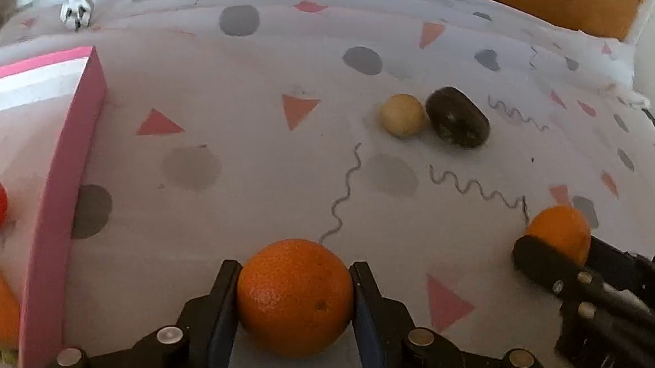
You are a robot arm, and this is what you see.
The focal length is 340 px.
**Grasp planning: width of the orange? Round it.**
0.04 m

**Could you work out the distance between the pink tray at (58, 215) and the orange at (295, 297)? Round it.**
0.09 m

